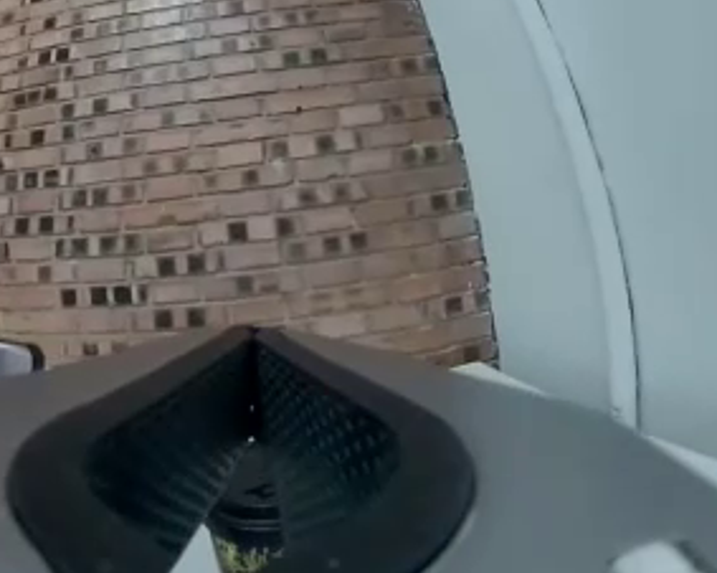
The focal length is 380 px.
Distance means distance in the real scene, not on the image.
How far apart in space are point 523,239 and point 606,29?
1.414 ft

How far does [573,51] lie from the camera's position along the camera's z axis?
0.502 m

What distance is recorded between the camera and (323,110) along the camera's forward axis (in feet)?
2.796

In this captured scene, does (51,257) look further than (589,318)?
Yes

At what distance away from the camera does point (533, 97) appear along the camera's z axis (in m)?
0.625

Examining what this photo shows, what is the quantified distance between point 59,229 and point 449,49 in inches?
42.05

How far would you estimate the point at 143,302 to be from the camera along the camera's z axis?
81.3 cm

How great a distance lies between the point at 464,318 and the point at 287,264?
1.425 ft

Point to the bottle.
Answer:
(244,531)

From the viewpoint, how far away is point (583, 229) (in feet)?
2.010

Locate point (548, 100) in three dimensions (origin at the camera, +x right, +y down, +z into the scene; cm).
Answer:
(33.6, -28.4, 59.2)

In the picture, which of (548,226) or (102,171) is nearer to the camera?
(548,226)

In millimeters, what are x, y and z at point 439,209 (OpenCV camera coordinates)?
(196, -176, 929)

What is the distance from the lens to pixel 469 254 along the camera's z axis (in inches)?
37.55

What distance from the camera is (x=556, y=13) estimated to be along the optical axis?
0.497 meters

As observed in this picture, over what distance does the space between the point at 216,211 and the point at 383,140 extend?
0.434 meters

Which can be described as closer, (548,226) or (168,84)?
(548,226)

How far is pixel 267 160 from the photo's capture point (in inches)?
32.96
